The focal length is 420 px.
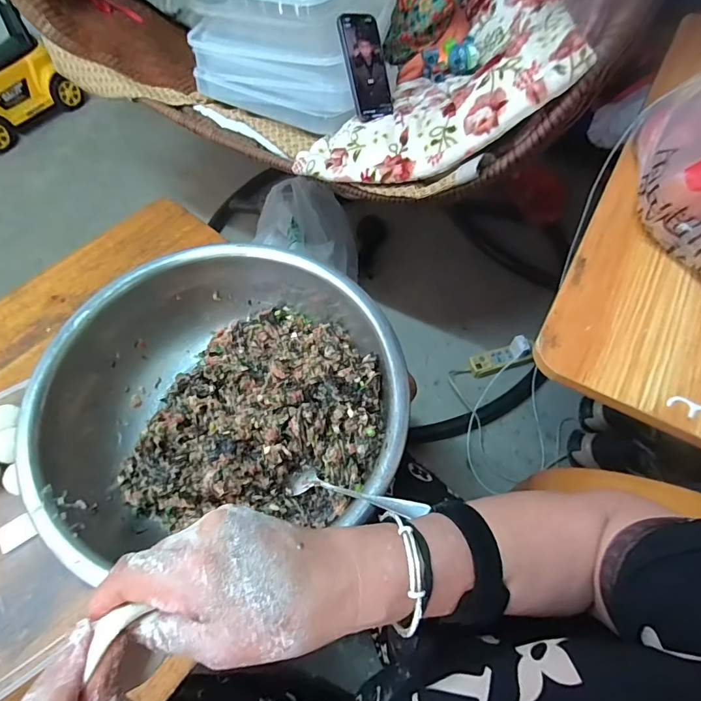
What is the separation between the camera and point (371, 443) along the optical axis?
42.3 cm

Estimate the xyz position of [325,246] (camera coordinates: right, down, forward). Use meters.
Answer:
(-0.075, -0.306, 1.231)

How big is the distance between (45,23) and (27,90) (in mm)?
963

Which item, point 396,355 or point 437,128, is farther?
point 437,128

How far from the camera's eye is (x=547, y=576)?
10.73 inches

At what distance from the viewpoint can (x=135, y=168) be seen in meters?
1.669

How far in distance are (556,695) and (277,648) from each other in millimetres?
148

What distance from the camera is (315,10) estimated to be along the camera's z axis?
695 millimetres

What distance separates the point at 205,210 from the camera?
1708 mm

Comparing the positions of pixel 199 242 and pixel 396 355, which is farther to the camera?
pixel 199 242

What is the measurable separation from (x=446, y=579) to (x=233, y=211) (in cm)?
143.5

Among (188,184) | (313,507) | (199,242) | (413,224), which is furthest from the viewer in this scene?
(188,184)

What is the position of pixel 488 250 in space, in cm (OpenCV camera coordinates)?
(46.6, -33.7, 142.2)

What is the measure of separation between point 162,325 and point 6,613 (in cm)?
35.1

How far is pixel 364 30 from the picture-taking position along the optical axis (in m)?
0.716

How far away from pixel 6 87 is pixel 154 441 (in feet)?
6.246

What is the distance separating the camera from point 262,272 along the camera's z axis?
54.1cm

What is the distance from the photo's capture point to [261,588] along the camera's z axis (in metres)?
0.199

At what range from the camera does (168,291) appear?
20.89 inches

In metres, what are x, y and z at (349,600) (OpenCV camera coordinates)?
(0.000, 0.130, 0.218)

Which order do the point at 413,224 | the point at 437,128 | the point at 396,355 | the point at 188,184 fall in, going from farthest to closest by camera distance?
the point at 188,184
the point at 413,224
the point at 437,128
the point at 396,355

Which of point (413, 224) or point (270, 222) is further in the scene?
point (413, 224)

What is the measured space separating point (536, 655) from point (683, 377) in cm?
29.4
